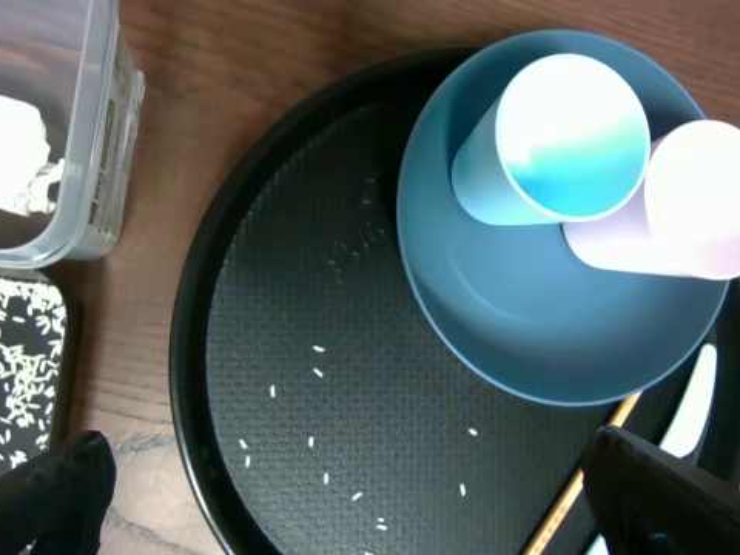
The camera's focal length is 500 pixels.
Would a gripper nudging the pink cup at (694, 228) straight to the image's vertical midline push it left or right?
Answer:
left
The arm sets a ruler down so it separates the pink cup at (694, 228) from the light-blue cup at (551, 162). Which side of the ruler is the light-blue cup at (551, 162) on in the image, right or left?
Answer:
left
Turning the camera which way, right or left, would succeed in moving the light-blue cup at (551, 162) toward the centre of the frame?
Answer:
right
